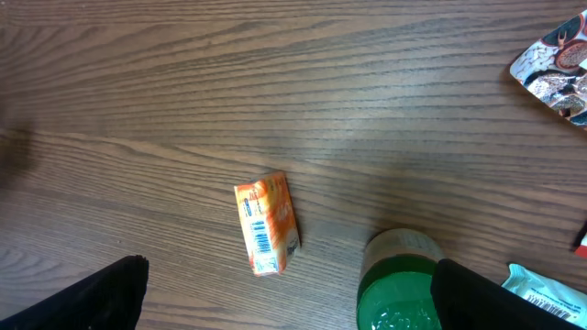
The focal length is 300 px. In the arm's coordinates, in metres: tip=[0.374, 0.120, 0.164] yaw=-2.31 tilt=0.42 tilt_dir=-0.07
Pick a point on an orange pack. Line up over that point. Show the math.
Orange pack: at (263, 200)
Where the gripper would land: (343, 185)
Offset right in the image ≈ -0.055 m
Offset up in the image ≈ -0.007 m
Image right, in the arm's axes = (cos(yaw), sin(yaw)) = (cos(-2.31), sin(-2.31)) = (-0.674, -0.739)
Image up, in the arm's axes = (-sin(yaw), cos(yaw)) = (0.739, -0.674)
Move = offset right × image right + offset up × image up = -0.055 × (-0.674, -0.739) + (-0.007) × (0.739, -0.674) = (0.032, 0.045) m
Goal = tip + move = (0.374, 0.120) + (0.032, 0.045) = (0.406, 0.165) m
Length of the move = √(0.032² + 0.045²) = 0.055 m
Lined up before moving (within 0.02 m)? 0.055 ≥ 0.02, so no
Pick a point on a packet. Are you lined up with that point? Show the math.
Packet: at (559, 299)
Where the gripper would land: (343, 185)
Offset right in the image ≈ 0.151 m
Offset up in the image ≈ -0.067 m
Image right, in the arm's axes = (cos(yaw), sin(yaw)) = (cos(-2.31), sin(-2.31)) = (-0.674, -0.739)
Image up, in the arm's axes = (-sin(yaw), cos(yaw)) = (0.739, -0.674)
Move = offset right × image right + offset up × image up = 0.151 × (-0.674, -0.739) + (-0.067) × (0.739, -0.674) = (-0.151, -0.066) m
Goal = tip + move = (0.374, 0.120) + (-0.151, -0.066) = (0.223, 0.054) m
Length of the move = √((-0.151)² + (-0.066)²) = 0.165 m
Lined up (within 0.02 m)? 0.165 ≥ 0.02, so no
